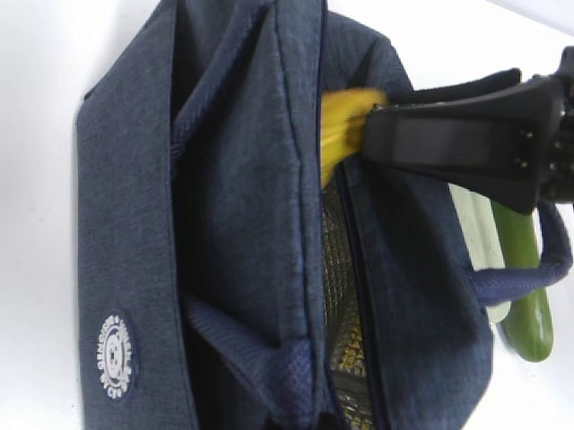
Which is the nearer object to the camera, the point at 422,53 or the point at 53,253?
the point at 53,253

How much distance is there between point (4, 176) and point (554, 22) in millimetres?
686

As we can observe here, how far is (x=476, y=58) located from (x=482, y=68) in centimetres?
1.4

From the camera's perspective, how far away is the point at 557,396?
1.575 ft

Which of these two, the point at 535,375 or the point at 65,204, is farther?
the point at 535,375

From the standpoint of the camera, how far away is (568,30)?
634 mm

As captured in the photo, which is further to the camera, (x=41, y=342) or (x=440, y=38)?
(x=440, y=38)

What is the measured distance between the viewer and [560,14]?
606mm

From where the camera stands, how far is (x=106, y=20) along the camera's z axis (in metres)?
0.35

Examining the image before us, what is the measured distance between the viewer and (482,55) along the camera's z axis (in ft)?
1.78

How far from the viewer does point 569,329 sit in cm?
51.0

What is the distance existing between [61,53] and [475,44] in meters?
0.46

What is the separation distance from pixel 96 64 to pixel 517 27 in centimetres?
53.3

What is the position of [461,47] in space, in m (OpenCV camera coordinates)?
(0.207, -0.182, 0.529)

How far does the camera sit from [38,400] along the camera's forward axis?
27.6cm

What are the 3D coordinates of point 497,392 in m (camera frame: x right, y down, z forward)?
(0.209, 0.192, 0.444)

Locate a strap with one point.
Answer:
(296, 385)

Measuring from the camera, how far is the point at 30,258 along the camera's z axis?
29.0 centimetres
